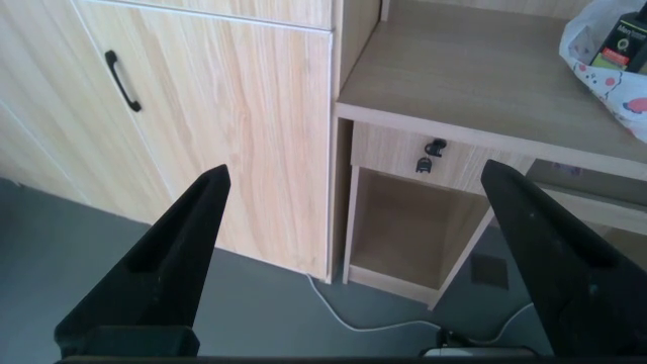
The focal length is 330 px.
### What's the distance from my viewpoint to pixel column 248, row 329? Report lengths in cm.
The range from the camera to pixel column 248, row 329 is 99.6 centimetres.

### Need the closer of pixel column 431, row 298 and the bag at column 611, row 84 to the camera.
Measured from the camera, the closer of pixel column 431, row 298 and the bag at column 611, row 84 is the bag at column 611, row 84.

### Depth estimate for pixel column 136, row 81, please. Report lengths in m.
From the viewpoint of this photo, pixel column 136, row 81 is 0.637 metres away.

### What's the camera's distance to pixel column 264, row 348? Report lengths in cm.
The range from the camera to pixel column 264, row 348 is 96.3 centimetres.

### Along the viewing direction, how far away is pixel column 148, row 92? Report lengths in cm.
Pixel column 148, row 92 appears at a camera distance of 65.1 centimetres.

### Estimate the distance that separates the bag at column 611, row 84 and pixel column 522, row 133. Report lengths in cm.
Going straight from the bag at column 611, row 84 to pixel column 522, row 133 covers 14.1 centimetres.

